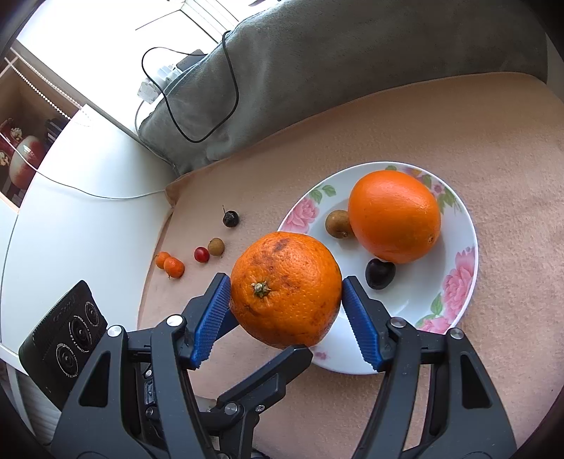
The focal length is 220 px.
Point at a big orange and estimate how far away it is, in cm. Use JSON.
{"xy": [286, 290], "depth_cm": 10.0}
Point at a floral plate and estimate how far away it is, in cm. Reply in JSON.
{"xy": [462, 293], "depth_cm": 9.8}
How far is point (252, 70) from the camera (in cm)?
24.5
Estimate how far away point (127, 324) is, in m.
0.374
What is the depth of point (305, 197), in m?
0.221
